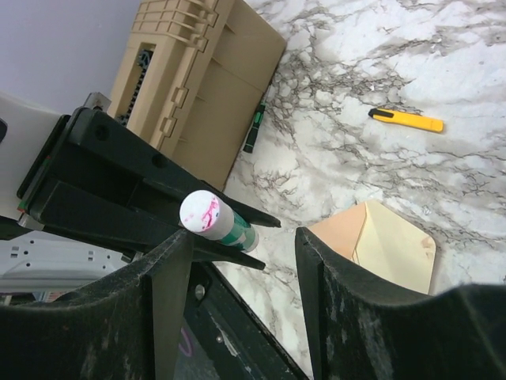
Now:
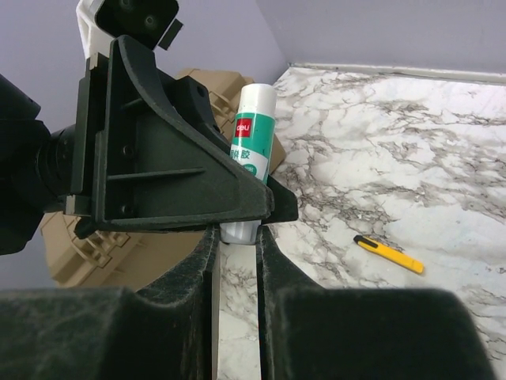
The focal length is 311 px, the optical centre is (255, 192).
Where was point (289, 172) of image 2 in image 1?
[293, 60]
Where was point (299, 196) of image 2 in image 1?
[307, 85]
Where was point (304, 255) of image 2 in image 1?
[323, 143]
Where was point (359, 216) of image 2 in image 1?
[371, 88]
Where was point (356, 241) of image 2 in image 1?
[372, 115]
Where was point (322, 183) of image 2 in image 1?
[329, 62]
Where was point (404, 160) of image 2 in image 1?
[415, 6]
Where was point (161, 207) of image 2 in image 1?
moved
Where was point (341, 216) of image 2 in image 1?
[353, 93]
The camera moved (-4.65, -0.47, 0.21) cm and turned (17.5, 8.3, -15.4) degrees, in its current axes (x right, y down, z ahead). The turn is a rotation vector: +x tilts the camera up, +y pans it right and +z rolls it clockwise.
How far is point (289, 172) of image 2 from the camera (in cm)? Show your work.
Match in image 1: (293, 60)
Lens distortion: small
Corrected for the turn = (293, 60) rotated by (-17.5, -8.3, 15.4) degrees = (266, 170)
Shift in x = 266 - 289 = -23 px
Pixels from centre = 266 - 255 = 11 px
Depth = (focal length * move right - pixels from centre * move ahead) / shift = (311 * (-4.65) - 11 * 0.21) / (-23) = (-1446.15 - 2.31) / (-23) = -1448.46 / (-23) = 63.0 cm
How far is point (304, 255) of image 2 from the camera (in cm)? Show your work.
Match in image 1: (323, 143)
Lens distortion: small
Corrected for the turn = (323, 143) rotated by (-17.5, -8.3, 15.4) degrees = (275, 251)
Shift in x = 275 - 304 = -29 px
Pixels from centre = 275 - 255 = 20 px
Depth = (focal length * move right - pixels from centre * move ahead) / shift = (311 * (-4.65) - 20 * 0.21) / (-29) = (-1446.15 - 4.2) / (-29) = -1450.35 / (-29) = 50.0 cm
